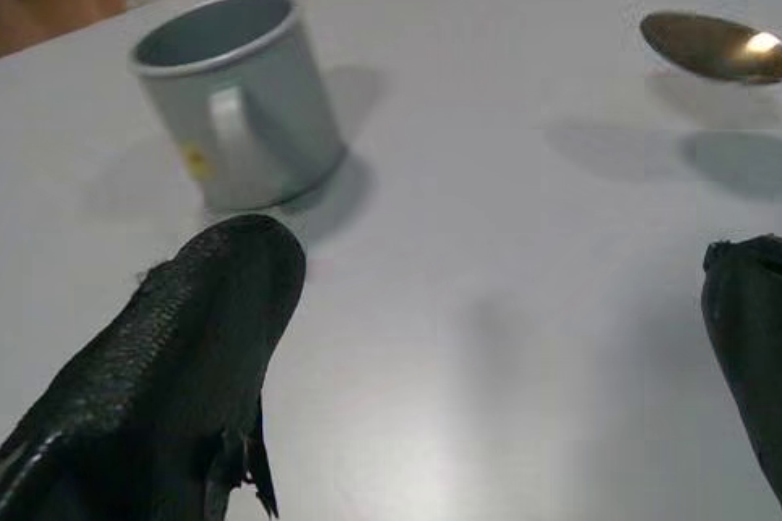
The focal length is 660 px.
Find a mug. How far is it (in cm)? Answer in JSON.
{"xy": [237, 94], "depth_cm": 27.3}
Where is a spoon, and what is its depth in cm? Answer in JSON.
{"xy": [722, 50], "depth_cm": 25.7}
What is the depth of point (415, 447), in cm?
20.5
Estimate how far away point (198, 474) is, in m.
0.068
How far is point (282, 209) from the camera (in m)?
0.314
